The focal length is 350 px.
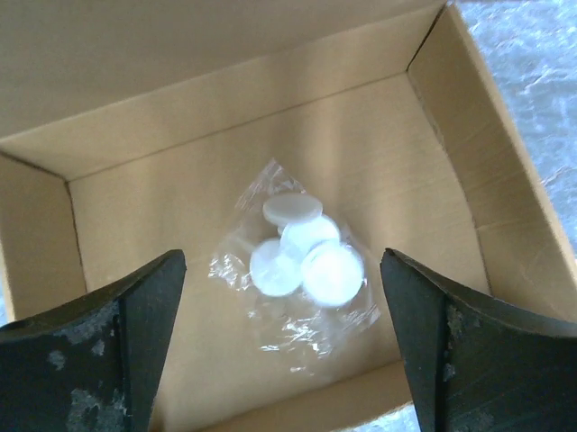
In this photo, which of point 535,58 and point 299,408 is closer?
point 299,408

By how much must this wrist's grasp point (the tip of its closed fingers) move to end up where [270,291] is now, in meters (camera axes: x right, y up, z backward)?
(-0.008, -0.028, -0.067)

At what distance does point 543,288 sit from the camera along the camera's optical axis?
183 millimetres

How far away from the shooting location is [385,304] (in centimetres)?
22.0

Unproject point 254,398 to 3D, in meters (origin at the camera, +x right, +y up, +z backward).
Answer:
(-0.019, -0.110, -0.212)

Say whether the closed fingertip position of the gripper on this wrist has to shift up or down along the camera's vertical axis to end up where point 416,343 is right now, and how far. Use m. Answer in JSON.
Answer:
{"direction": "down", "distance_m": 0.023}

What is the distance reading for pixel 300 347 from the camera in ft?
0.71

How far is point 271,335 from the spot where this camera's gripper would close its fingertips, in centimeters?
8.9

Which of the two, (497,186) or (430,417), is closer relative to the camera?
(430,417)

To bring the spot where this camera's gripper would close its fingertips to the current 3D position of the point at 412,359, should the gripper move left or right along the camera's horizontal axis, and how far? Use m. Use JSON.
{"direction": "right", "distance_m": 0.045}

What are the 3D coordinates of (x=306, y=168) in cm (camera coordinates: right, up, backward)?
(1.3, 3.2, -23.7)

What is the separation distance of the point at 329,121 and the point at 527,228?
0.443ft

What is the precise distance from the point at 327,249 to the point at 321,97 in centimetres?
10.9

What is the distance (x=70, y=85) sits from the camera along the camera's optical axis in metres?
0.15

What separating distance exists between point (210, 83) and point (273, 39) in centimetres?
4.1

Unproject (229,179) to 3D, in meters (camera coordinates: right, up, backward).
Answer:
(-0.038, 0.025, -0.236)

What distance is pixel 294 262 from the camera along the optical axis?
8.48 inches

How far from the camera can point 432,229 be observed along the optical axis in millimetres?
228

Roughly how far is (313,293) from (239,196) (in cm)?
7.9

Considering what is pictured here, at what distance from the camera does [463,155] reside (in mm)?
220

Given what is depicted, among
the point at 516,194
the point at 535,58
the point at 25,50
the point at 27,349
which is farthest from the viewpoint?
the point at 535,58

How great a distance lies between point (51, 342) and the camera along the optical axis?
0.07m

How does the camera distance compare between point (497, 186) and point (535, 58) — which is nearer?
point (497, 186)

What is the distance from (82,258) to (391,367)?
0.681 feet

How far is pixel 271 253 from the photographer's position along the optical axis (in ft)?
0.72

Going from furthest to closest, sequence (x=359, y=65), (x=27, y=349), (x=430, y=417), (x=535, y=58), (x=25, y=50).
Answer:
(x=535, y=58)
(x=359, y=65)
(x=25, y=50)
(x=430, y=417)
(x=27, y=349)

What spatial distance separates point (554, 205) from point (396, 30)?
0.15m
